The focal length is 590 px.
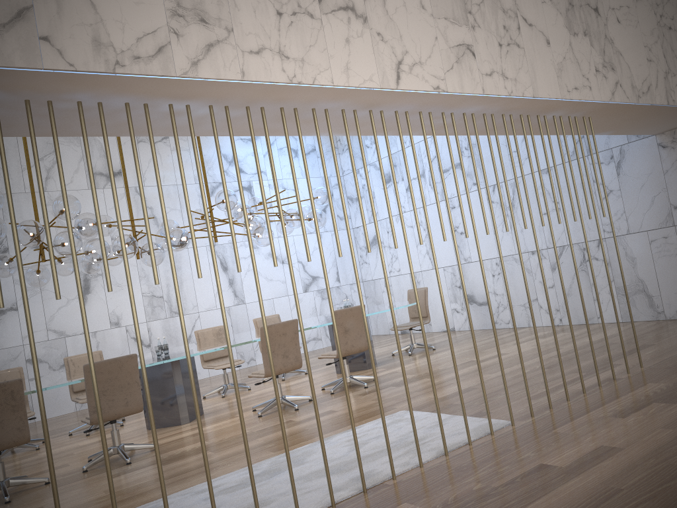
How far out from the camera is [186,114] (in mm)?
3629

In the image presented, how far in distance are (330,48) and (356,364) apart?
5.72 m

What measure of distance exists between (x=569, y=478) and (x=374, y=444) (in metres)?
1.65

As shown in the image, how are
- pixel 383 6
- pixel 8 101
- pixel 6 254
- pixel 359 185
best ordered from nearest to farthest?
pixel 8 101
pixel 383 6
pixel 6 254
pixel 359 185

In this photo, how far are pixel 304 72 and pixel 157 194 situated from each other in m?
8.26

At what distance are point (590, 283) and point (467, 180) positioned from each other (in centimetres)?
288

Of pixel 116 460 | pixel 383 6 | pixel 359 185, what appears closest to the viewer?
pixel 383 6

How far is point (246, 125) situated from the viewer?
4088mm

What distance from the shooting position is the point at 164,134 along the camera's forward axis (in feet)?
13.0

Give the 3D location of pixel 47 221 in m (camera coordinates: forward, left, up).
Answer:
(2.83, 1.40, 0.16)

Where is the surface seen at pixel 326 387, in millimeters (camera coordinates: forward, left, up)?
(7622, 150, -1741)

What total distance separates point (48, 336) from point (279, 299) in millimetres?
4386

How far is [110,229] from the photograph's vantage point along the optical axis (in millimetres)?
7550

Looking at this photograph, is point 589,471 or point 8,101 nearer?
point 8,101

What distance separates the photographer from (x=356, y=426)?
5262 mm

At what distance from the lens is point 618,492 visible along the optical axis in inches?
117

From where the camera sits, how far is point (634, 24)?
232 inches

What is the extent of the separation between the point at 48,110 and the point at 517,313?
340 inches

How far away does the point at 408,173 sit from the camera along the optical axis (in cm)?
422

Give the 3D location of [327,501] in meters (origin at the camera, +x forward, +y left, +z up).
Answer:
(3.54, 0.07, -1.50)

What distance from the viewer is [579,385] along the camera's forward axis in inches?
210

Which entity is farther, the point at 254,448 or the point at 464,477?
the point at 254,448

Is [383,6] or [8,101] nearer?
[8,101]
